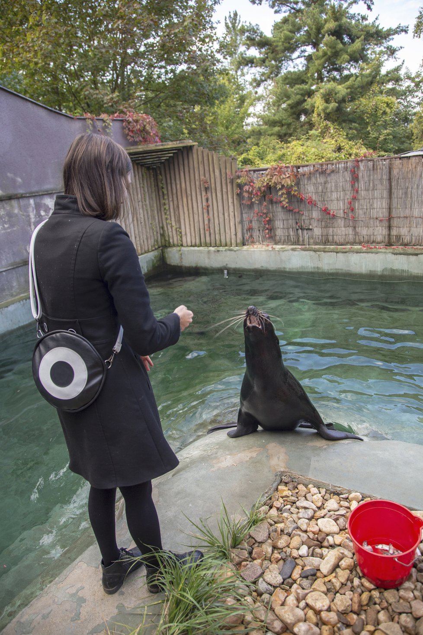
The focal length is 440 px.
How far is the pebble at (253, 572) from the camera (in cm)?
193.0
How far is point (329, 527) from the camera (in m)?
2.176
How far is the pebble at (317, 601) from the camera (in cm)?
175.3
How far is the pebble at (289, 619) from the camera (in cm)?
170.6
